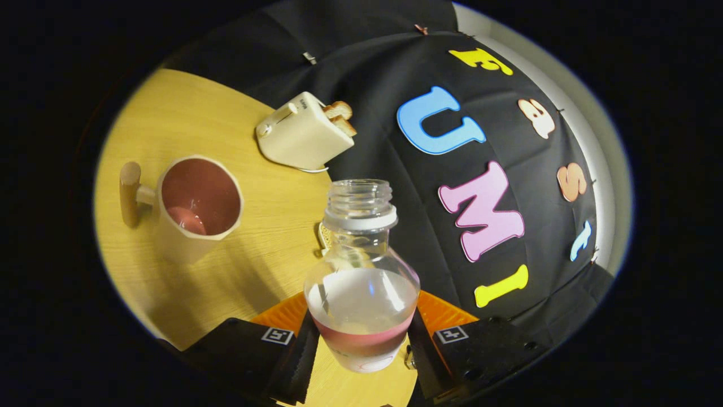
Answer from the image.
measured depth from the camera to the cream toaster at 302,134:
325 mm.
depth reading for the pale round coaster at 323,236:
400 mm.
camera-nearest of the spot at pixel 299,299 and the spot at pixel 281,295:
The spot at pixel 299,299.
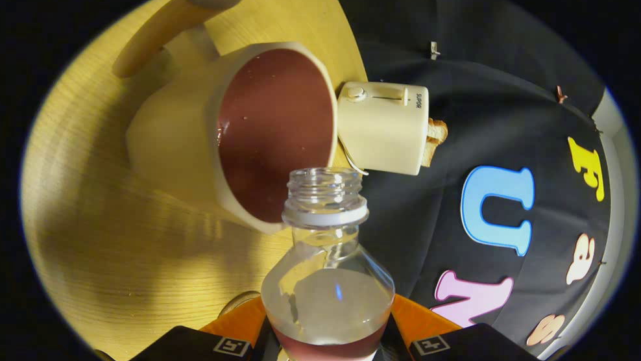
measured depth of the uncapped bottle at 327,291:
74 mm.
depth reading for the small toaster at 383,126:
318 mm.
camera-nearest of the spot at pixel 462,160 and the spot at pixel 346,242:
The spot at pixel 346,242.
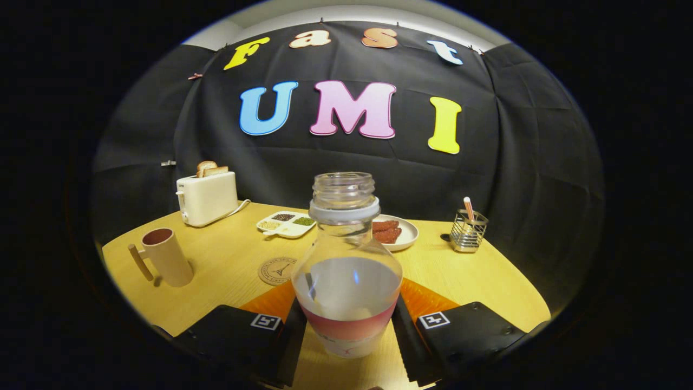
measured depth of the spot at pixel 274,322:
63 mm.
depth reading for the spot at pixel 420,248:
397 mm.
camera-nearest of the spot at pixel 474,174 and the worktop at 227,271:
The worktop at 227,271.
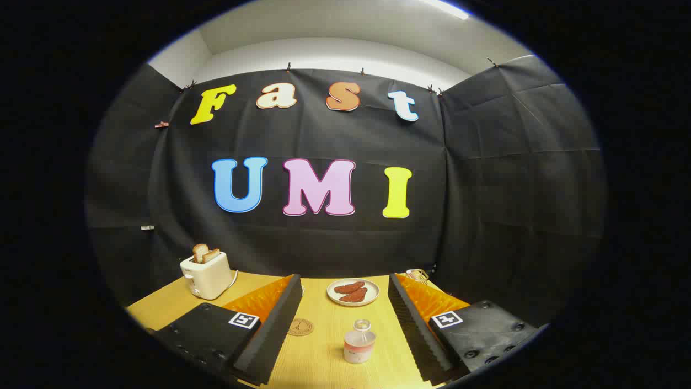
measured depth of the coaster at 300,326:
365 mm.
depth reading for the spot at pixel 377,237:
886 mm.
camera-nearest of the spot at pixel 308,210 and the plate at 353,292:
The plate at 353,292.
